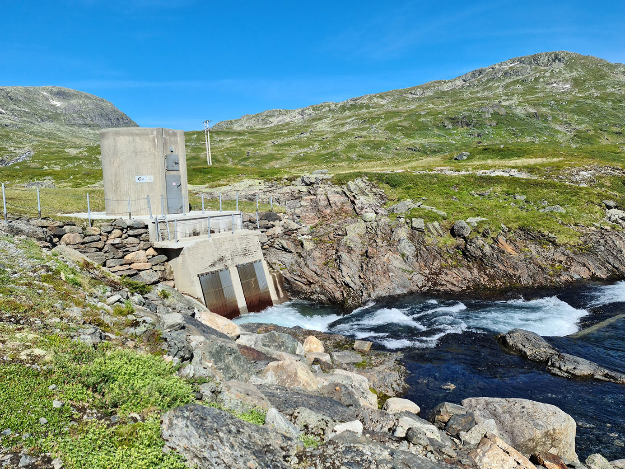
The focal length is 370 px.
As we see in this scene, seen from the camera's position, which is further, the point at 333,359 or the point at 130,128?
the point at 130,128

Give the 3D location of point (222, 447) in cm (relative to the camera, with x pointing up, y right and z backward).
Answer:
(-384, -162, -669)

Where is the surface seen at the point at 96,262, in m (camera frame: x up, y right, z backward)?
(-1.56, -12.15, -20.89)

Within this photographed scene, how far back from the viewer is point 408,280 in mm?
28139

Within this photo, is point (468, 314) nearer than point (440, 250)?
Yes

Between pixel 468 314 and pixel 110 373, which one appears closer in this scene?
pixel 110 373

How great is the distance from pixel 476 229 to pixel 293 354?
2250cm

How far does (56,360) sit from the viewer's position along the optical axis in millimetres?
8296

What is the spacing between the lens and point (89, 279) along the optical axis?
14.9 m

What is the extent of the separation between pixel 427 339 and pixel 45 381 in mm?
17176

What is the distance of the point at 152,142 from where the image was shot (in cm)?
2581

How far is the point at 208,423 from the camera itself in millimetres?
6959

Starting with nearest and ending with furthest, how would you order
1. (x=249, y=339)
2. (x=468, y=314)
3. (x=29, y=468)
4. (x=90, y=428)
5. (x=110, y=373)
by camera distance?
(x=29, y=468) < (x=90, y=428) < (x=110, y=373) < (x=249, y=339) < (x=468, y=314)

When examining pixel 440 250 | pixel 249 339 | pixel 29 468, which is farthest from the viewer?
pixel 440 250

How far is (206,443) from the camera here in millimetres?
6663

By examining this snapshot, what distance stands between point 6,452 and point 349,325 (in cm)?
1807

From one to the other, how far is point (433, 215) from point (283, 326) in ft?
60.1

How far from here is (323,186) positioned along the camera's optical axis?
41803 mm

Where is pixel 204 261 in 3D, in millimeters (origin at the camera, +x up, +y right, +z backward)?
(-1764, -7099, -24221)

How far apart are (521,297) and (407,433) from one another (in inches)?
807

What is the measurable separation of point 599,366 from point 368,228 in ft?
63.2

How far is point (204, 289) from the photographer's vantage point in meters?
23.6

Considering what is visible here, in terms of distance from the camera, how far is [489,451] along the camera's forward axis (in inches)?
352
